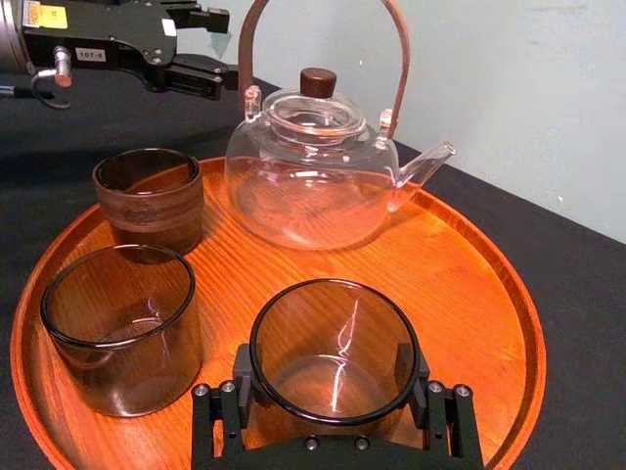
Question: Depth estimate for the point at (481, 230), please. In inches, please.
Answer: Maybe 14.2 inches.

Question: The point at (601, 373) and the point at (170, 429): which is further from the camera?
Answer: The farther one is the point at (601, 373).

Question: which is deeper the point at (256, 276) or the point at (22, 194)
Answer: The farther one is the point at (22, 194).

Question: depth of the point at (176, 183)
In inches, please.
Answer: Close to 11.8 inches.

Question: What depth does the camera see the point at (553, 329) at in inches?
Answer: Depth: 10.6 inches.

